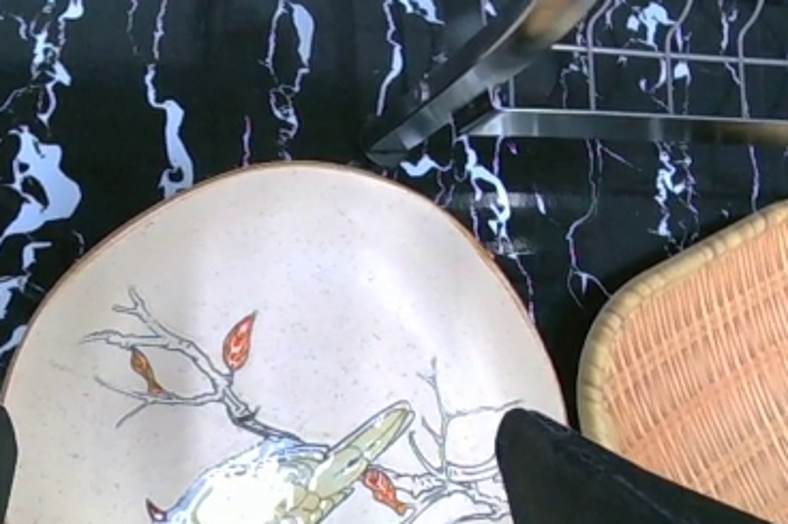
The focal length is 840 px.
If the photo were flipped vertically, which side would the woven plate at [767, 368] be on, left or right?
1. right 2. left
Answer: 1.
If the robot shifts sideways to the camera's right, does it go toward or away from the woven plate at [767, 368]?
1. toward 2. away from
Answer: 1.
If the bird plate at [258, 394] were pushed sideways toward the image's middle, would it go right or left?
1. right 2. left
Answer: 1.
